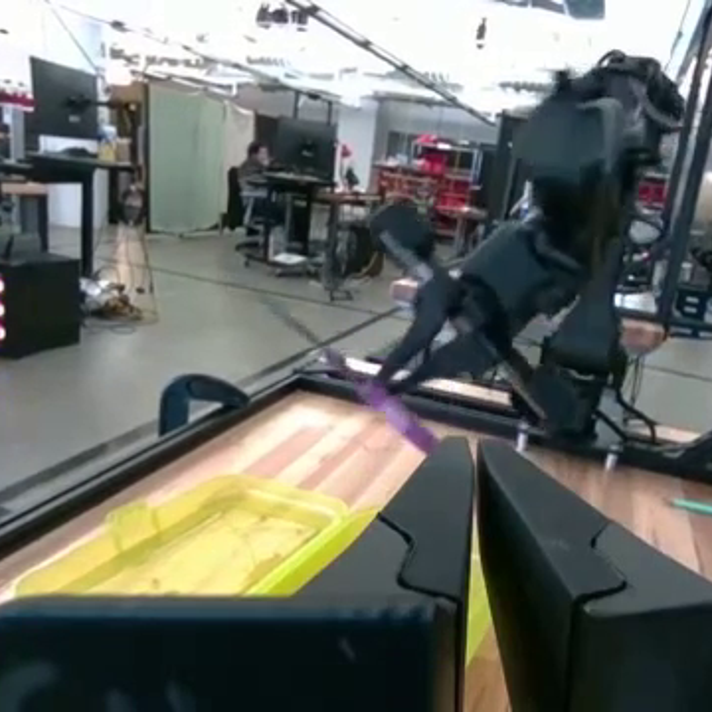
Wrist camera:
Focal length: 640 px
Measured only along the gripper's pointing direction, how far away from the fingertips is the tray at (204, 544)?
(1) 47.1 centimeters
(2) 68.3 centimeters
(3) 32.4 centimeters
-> 3
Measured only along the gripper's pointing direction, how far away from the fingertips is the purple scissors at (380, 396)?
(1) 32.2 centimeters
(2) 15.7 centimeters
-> 1
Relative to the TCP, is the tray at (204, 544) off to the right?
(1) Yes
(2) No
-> 2
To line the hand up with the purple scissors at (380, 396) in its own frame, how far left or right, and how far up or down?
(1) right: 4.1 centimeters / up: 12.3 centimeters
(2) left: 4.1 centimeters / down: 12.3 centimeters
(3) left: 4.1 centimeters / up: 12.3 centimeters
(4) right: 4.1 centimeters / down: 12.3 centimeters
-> 2
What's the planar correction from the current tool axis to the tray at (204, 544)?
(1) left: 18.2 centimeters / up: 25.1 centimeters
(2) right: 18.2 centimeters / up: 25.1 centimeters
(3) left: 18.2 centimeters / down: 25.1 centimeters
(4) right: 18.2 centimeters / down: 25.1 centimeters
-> 3
